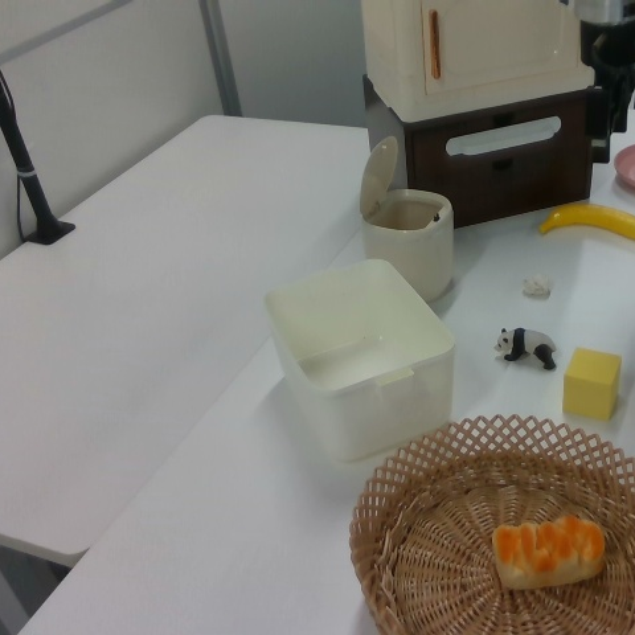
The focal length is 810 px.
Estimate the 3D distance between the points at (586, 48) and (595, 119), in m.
0.085
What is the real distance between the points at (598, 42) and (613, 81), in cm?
4.9
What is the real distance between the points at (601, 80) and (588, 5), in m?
0.088
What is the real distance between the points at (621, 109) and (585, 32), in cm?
14.6
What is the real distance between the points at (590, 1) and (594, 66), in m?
0.077
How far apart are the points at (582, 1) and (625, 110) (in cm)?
18.4
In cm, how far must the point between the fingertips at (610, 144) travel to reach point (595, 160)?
5.0
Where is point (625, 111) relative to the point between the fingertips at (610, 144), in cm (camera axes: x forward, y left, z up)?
1.1, -2.2, 4.6
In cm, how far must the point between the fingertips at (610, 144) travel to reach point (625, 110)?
5.3
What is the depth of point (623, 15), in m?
0.908
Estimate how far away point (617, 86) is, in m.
0.977
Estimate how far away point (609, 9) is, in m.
0.906
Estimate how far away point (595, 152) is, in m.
1.001
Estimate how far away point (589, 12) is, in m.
0.919
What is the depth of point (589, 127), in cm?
96.6
